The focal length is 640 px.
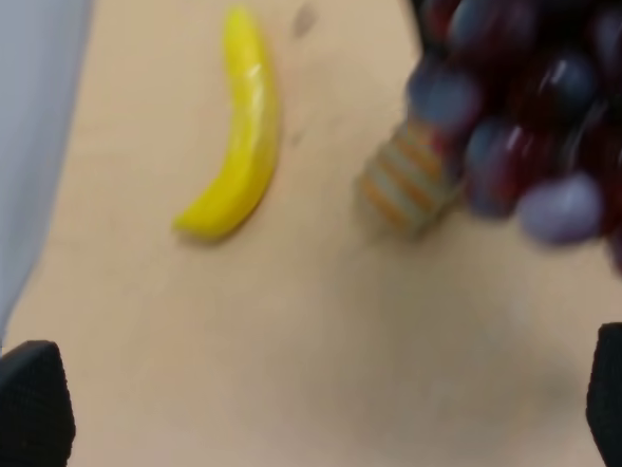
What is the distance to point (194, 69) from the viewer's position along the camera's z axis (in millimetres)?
542

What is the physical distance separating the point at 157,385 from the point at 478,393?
25.9 cm

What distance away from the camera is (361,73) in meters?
0.47

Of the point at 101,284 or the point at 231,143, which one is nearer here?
the point at 231,143

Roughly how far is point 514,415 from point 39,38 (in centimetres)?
54.1

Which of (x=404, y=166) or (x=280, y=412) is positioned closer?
(x=404, y=166)

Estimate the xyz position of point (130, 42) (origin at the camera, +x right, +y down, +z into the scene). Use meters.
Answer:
(-0.161, -0.170, 0.576)

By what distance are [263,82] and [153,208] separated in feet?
0.48

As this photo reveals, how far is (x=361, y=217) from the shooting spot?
1.509 feet

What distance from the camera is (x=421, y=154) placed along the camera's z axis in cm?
39.3

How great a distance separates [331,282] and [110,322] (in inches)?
8.34

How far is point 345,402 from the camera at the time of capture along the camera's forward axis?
1.475 ft

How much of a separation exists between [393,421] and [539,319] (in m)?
0.12

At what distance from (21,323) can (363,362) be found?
0.34 meters

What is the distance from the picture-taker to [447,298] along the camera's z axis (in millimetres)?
424

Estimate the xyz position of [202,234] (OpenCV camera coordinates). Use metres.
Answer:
(-0.084, 0.000, 0.498)

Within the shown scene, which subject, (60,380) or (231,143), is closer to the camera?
(60,380)

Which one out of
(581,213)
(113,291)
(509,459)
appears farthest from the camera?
(113,291)

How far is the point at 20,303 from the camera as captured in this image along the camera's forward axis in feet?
1.98

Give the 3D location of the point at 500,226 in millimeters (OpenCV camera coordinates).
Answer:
(121, -4, 414)

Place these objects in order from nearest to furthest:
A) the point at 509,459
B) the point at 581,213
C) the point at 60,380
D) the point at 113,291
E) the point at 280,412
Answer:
the point at 60,380
the point at 581,213
the point at 509,459
the point at 280,412
the point at 113,291

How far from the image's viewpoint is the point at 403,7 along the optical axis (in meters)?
0.46

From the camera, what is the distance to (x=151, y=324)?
0.54 meters
